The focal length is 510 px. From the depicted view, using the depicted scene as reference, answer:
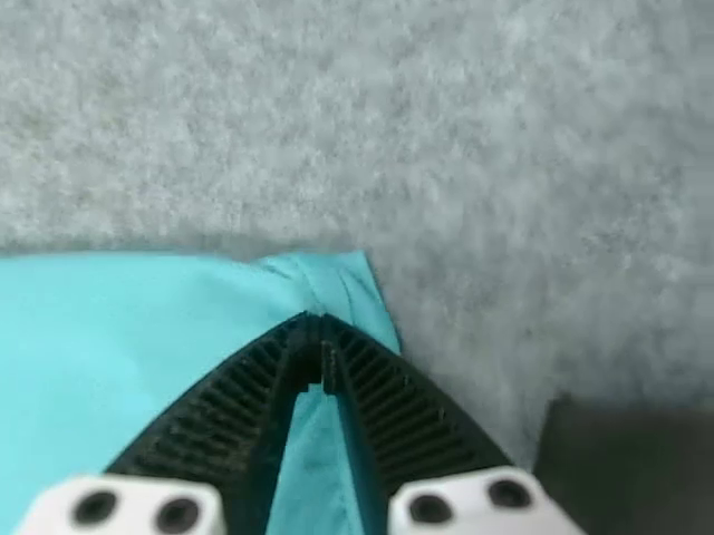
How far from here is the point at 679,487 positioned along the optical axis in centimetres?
11.7

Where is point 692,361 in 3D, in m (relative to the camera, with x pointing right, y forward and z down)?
(0.084, 0.125, 0.025)

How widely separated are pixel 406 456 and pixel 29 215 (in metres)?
0.109

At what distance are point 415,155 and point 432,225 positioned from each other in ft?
0.057

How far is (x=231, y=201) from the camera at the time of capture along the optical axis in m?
0.125

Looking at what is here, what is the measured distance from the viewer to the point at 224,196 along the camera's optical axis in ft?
0.410

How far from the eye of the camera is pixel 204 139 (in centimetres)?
12.3

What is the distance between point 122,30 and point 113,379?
0.084 meters

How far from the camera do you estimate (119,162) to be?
0.410 feet

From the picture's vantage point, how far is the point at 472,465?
8.5 centimetres

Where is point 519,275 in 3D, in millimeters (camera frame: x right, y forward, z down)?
(41, 124, 4)

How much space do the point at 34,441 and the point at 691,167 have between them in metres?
0.173

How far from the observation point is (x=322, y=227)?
0.125m

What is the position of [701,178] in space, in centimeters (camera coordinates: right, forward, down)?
(8.3, 12.0, -1.9)

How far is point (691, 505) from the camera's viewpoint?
0.117 m

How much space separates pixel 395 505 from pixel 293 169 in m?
0.079

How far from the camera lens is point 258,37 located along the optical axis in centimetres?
12.0

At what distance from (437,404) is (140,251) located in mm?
81
